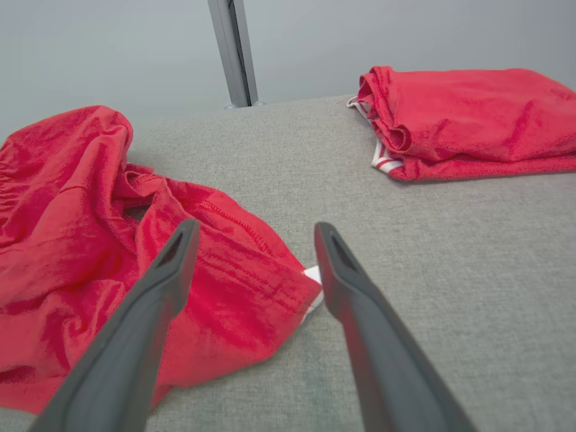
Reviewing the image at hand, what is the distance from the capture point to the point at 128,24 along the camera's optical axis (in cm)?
54.7

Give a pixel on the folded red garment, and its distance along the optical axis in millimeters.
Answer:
[490,120], 247 millimeters

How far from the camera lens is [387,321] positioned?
0.071m

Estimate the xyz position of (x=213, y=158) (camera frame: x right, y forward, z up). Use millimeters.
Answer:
(-73, 283, 57)

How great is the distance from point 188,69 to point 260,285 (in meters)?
0.624

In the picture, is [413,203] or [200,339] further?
[413,203]

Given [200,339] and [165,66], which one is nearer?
[200,339]

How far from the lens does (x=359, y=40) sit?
0.583m

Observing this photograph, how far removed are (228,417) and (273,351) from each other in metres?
0.037

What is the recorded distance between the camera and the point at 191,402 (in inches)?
5.50

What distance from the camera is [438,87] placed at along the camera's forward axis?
284 mm

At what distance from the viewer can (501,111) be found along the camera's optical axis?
0.252 meters

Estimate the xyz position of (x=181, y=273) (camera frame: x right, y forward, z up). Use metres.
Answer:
(-0.030, 0.082, -0.016)

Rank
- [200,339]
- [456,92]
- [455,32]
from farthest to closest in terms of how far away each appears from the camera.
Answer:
[455,32] > [456,92] > [200,339]

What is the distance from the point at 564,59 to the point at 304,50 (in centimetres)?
52.3

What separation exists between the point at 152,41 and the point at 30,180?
1.567 ft

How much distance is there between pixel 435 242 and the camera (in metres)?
0.193

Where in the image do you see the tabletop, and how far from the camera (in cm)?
(478, 270), 17.8 cm

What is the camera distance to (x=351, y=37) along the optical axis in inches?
22.81
